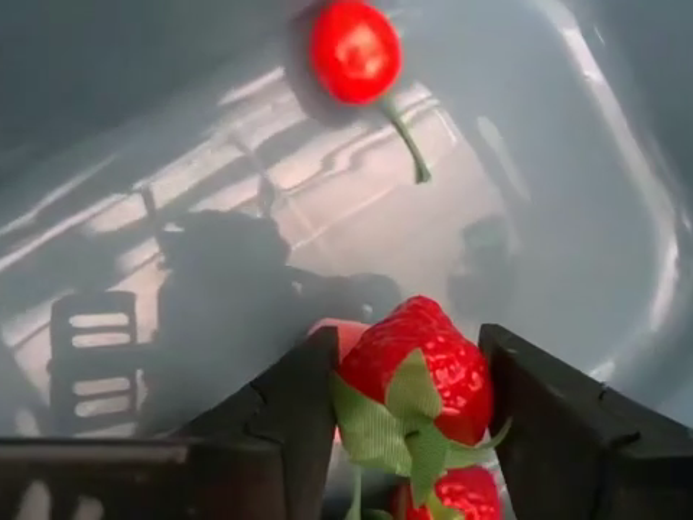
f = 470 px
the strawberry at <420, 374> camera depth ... 8.4 cm.
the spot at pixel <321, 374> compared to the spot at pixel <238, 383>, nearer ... The spot at pixel <321, 374>.
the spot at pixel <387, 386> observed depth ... 8.6 cm.
